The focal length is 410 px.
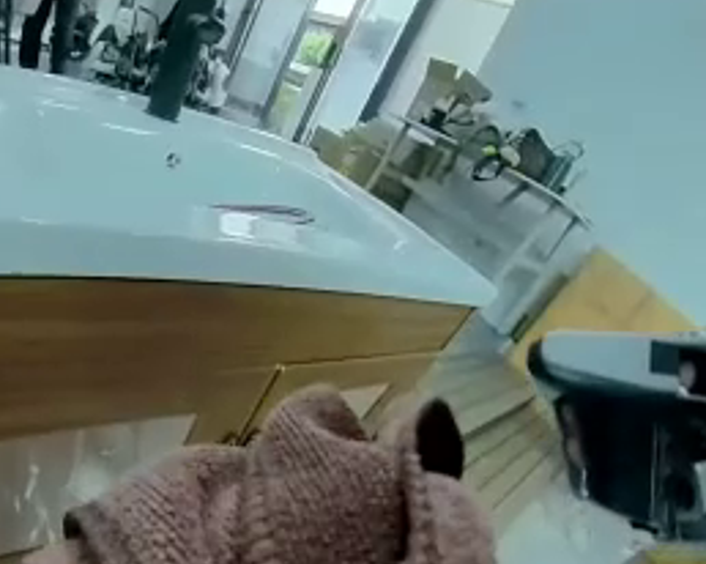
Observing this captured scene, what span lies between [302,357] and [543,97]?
2779 millimetres

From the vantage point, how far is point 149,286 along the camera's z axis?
188 mm

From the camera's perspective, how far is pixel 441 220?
255.0 centimetres

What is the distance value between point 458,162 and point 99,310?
2351 millimetres

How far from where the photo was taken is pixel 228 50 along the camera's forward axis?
406.8 cm

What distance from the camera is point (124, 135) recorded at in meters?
0.383

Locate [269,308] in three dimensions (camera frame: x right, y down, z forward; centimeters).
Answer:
(-5.3, 1.6, 26.2)

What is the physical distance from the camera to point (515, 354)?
243.6 cm

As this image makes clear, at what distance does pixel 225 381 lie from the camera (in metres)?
0.283

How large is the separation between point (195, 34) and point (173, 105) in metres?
0.088

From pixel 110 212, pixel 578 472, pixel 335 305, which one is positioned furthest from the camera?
pixel 335 305

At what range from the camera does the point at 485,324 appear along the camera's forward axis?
2.419m

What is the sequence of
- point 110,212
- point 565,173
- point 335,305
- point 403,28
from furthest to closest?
point 403,28
point 565,173
point 335,305
point 110,212

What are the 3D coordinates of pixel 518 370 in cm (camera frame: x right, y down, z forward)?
(99.5, 49.8, 244.9)

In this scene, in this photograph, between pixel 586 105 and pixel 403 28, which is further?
pixel 403 28

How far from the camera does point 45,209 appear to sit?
0.466ft

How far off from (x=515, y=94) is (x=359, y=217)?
2597mm

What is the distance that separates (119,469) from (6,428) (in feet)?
0.380

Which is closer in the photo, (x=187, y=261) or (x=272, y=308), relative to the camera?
(x=187, y=261)

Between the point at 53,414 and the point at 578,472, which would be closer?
the point at 53,414

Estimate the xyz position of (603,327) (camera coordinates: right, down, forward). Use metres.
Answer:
(1.353, 0.200, 2.181)

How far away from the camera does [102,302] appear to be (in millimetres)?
174

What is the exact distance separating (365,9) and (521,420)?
3616mm
